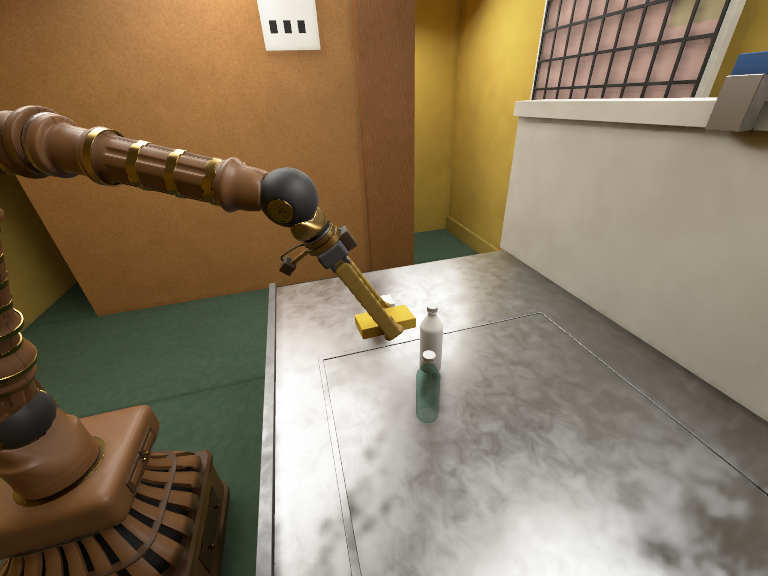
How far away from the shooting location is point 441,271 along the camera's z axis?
5.424 ft

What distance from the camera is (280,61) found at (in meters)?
2.479

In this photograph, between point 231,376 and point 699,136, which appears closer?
point 699,136

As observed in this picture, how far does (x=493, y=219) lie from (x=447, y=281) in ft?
7.247

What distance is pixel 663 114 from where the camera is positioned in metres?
0.909

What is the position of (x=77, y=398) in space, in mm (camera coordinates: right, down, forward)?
(-2008, 724, 2152)

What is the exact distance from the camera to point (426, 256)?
3.814 meters

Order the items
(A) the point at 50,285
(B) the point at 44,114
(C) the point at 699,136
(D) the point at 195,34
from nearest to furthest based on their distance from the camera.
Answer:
1. (B) the point at 44,114
2. (C) the point at 699,136
3. (D) the point at 195,34
4. (A) the point at 50,285

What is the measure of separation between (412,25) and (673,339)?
2.719 metres

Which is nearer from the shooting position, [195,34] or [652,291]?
[652,291]

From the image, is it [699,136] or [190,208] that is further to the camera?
[190,208]

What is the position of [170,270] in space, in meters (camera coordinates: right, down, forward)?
(-1.939, -0.159, 2.982)

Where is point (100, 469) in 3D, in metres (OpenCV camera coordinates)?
(-0.832, 0.533, 0.964)

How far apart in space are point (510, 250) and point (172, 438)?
214.8cm

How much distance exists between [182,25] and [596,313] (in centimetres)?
306.0

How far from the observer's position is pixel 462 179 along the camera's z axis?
3.963 meters

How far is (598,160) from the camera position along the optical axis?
3.796ft

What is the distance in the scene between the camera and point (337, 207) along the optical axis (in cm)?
312.2

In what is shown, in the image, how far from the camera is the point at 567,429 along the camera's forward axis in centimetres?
85.9

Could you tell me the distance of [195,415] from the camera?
1993 mm

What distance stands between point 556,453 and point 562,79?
2.454m

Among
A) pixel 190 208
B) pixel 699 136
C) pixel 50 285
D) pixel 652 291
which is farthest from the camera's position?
pixel 50 285

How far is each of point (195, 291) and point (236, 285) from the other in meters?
0.369
